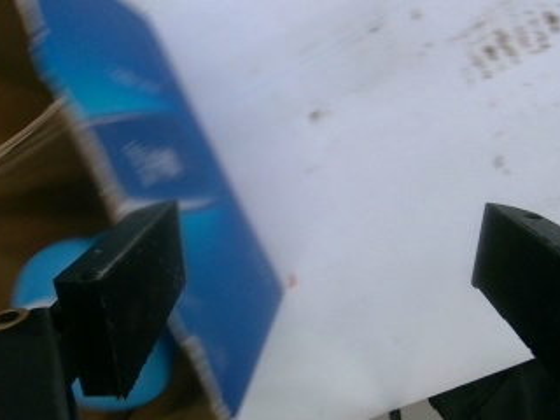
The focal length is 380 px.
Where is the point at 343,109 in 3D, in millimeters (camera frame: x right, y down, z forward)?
(49, -77, 290)

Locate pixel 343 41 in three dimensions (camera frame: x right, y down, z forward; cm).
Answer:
(4.8, -12.6, 28.2)

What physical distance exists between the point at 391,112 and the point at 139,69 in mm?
179

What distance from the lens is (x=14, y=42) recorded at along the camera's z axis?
249 millimetres

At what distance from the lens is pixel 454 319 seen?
307mm

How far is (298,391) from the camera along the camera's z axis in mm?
337

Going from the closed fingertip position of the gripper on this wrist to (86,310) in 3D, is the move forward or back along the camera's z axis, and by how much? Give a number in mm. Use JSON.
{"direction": "back", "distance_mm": 45}

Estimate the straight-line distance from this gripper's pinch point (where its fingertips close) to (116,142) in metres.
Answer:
0.11

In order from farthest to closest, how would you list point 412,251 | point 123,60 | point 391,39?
point 412,251, point 391,39, point 123,60

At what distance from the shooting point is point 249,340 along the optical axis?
21.8 centimetres

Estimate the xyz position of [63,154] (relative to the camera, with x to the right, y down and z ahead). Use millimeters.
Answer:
(-113, -29, 201)

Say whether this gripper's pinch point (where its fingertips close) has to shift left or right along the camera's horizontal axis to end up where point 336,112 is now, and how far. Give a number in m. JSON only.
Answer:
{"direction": "right", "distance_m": 0.031}

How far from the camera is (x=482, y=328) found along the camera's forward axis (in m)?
0.30

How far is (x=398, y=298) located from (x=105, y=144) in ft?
0.81

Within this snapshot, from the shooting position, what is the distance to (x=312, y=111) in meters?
0.29

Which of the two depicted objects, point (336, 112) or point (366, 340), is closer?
point (336, 112)

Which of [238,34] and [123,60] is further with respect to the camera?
[238,34]

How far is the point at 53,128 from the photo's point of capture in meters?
0.16

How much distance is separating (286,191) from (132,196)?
0.16 m

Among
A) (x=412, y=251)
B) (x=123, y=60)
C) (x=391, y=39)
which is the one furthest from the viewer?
(x=412, y=251)

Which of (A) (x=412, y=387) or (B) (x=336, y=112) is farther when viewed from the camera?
(A) (x=412, y=387)

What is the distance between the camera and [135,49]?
24.3cm

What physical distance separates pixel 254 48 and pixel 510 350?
0.32m

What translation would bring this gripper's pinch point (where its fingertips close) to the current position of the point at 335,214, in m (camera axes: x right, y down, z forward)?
(0.031, -0.004, 0.192)

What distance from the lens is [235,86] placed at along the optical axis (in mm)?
298

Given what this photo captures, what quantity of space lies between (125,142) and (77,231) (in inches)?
4.69

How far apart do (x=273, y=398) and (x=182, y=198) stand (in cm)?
22.3
